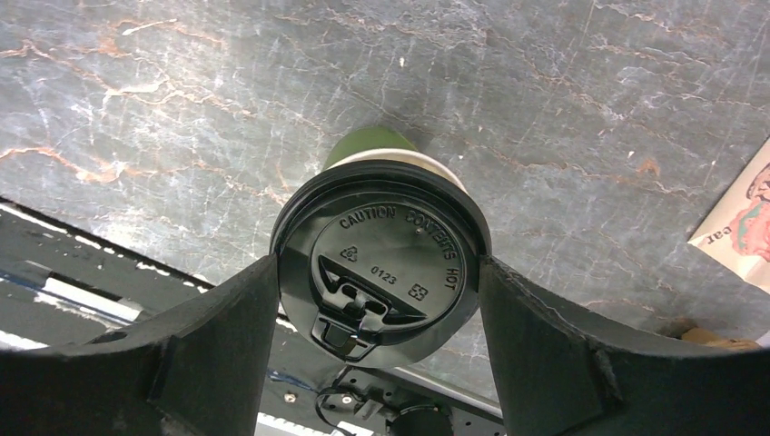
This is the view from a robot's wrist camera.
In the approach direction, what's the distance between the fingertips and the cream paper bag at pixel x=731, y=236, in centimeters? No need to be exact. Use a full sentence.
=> Moving straight along its axis, the tool tip reaches the level of the cream paper bag at pixel x=731, y=236 after 10 cm.
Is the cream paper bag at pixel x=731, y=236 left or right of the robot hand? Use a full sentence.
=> With respect to the fingers, the cream paper bag at pixel x=731, y=236 is located on the right.
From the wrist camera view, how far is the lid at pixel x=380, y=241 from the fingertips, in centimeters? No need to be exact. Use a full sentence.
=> Measured at the fingertips, my distance to the lid at pixel x=380, y=241 is 1 cm.
